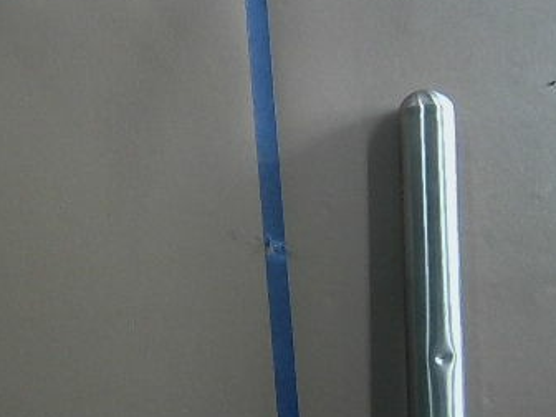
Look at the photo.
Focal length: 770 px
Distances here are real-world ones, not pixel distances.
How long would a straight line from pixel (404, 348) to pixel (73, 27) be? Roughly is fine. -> 0.21 m
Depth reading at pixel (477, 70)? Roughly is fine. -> 0.38 m
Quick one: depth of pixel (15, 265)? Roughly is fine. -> 0.34 m
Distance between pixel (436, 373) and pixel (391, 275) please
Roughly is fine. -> 0.05 m
